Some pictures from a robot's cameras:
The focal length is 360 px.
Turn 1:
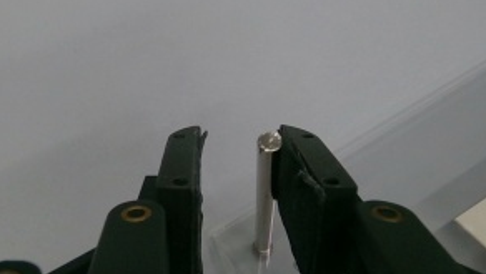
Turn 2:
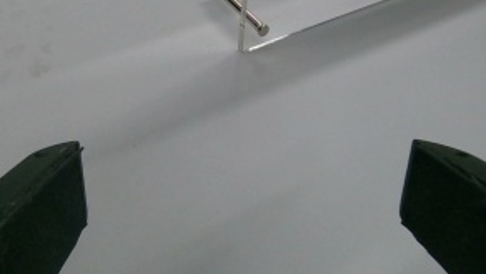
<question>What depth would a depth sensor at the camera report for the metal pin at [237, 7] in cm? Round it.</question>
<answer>27 centimetres</answer>
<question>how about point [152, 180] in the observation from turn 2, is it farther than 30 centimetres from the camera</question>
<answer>no</answer>
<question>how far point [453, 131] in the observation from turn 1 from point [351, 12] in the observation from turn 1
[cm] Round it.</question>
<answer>8 centimetres</answer>
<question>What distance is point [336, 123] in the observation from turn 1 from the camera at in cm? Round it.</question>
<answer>18 centimetres</answer>
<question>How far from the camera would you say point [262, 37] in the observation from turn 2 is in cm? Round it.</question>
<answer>25 centimetres</answer>
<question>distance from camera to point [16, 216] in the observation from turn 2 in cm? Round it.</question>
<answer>6 centimetres</answer>
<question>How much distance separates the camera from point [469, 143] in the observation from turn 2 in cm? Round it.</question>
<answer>21 centimetres</answer>
